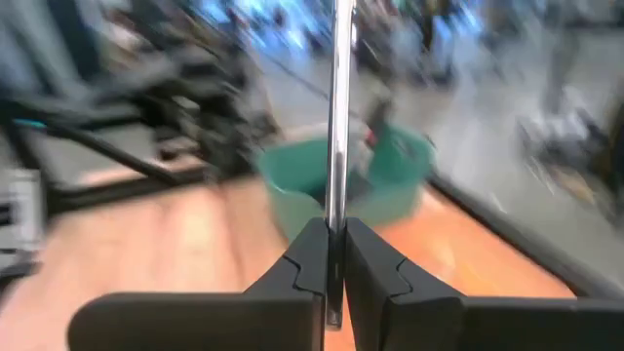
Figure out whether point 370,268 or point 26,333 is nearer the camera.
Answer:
Point 370,268
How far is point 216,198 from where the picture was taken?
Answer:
0.670 m
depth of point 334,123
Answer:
0.102 m
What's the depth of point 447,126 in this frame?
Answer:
3.159 m
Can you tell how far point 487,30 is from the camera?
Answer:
4.117 m
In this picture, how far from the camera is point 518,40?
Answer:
3.984 m
